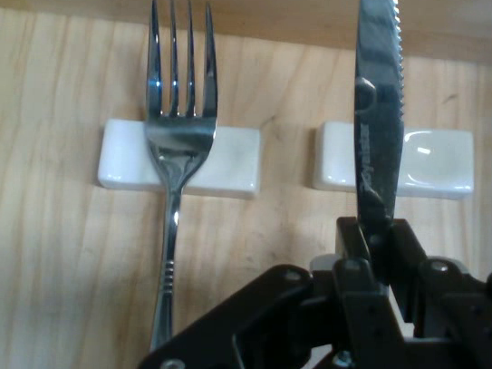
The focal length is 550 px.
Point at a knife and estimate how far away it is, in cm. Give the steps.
Pixel: (379, 128)
Opposite edges: (355, 93), (401, 93)
Size in the image = 401 - 355 = 46 px
Actual size ≈ 1.4 cm
Depth = focal length × actual size / size in the image = 550 × 1.4 / 46 = 16.7 cm
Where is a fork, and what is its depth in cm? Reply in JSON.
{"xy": [179, 138], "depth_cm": 24.6}
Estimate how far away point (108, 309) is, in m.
0.253
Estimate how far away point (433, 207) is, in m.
0.272
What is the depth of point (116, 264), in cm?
25.8
